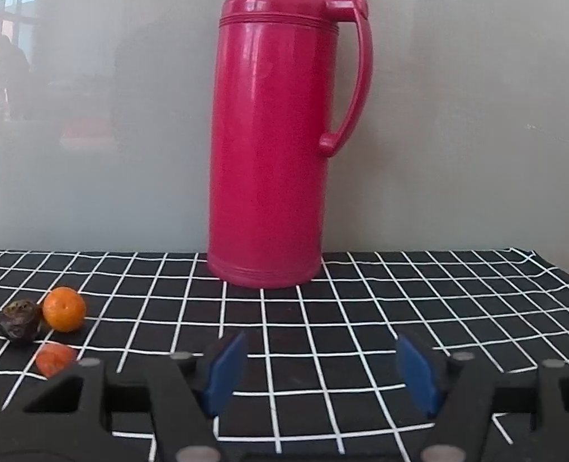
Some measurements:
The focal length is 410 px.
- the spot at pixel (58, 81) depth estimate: 45 centimeters
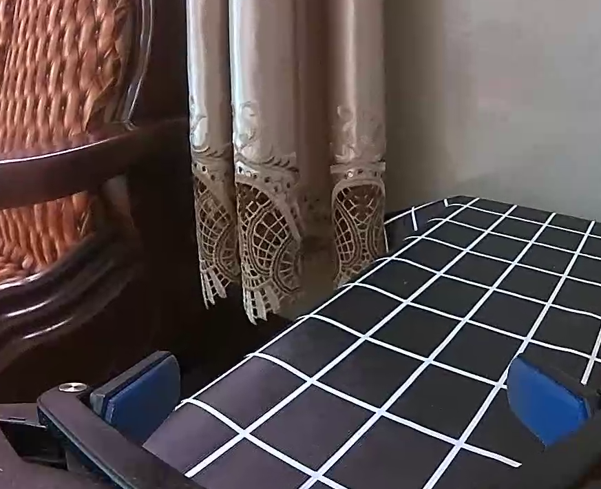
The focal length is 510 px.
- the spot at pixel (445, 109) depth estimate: 52 centimeters
